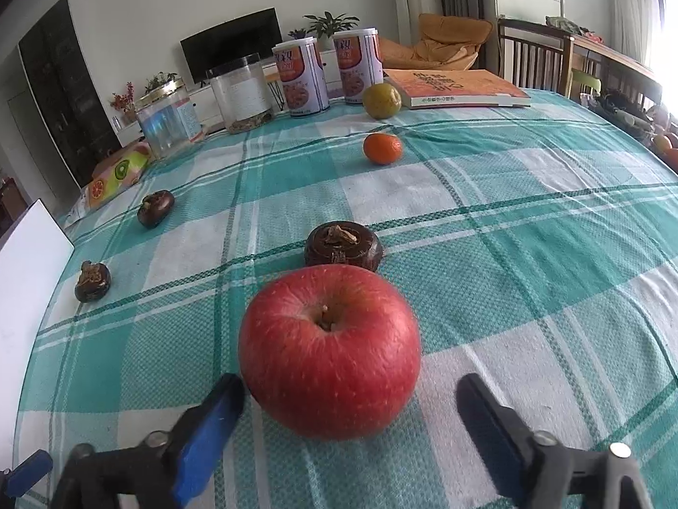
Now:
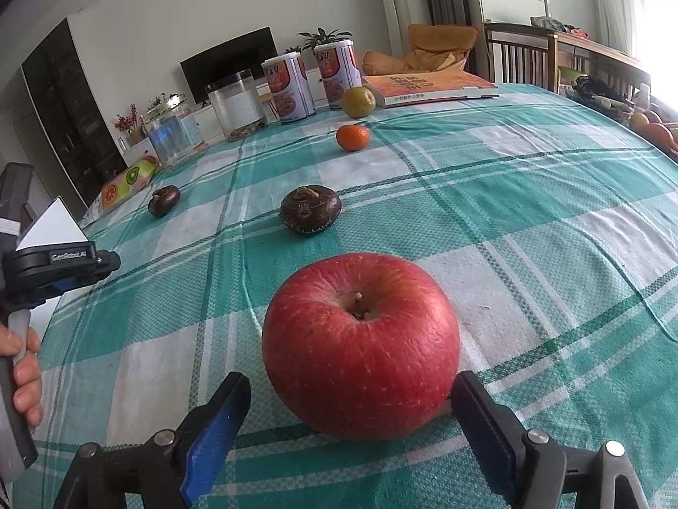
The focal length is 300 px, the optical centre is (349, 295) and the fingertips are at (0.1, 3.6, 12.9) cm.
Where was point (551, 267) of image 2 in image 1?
[608, 351]
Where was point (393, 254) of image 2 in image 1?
[448, 328]
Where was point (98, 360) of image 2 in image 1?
[92, 419]
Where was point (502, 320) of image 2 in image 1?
[562, 421]
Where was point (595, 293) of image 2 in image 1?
[642, 382]
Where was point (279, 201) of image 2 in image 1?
[301, 234]
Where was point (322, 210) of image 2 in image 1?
[363, 263]
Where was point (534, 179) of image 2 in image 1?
[587, 227]
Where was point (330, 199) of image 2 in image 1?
[370, 246]
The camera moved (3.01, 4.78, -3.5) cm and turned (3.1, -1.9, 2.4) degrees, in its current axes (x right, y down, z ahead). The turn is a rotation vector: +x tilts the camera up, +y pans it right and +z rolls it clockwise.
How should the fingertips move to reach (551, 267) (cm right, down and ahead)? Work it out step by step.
Same point in image 1: (608, 351)
Lens distortion: too large to triangulate
Depth by eye ≈ 14.6 cm
Right of the camera ≈ 11.9 cm
Down from the camera ≈ -1.7 cm
Offset = (right, down, depth) − fingertips = (11.9, -1.7, 14.6) − (0.1, 3.6, 12.9) = (11.8, -5.3, 1.7) cm
Would closing now pinch that exact spot? no
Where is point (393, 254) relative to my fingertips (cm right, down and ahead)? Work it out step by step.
Same point in image 1: (448, 328)
Lens distortion: small
Without the rotation = (448, 328) rotated by (-3.1, 1.9, -2.4) degrees = (462, 341)
Shift in y = 341 − 254 = 87 px
Pixels from centre = 341 − 295 = 46 px
Depth = (focal length × move down − pixels from centre × move ahead) ÷ shift = (300 × 4.78 − 46 × (-3.5)) ÷ 87 = (1434 − (-161)) ÷ 87 = 1595 ÷ 87 = 18.3 cm
Right of the camera = (x − centre x) × depth ÷ focal length = (393 − 349) × 18.3 ÷ 300 = 2.7 cm
Down from the camera = (y − centre y) × depth ÷ focal length = (254 − 295) × 18.3 ÷ 300 = -2.5 cm
Offset = (right, down, depth) − fingertips = (2.7, -2.5, 18.3) − (0.1, 3.6, 12.9) = (2.6, -6.1, 5.4) cm
Would closing now pinch that exact spot? no
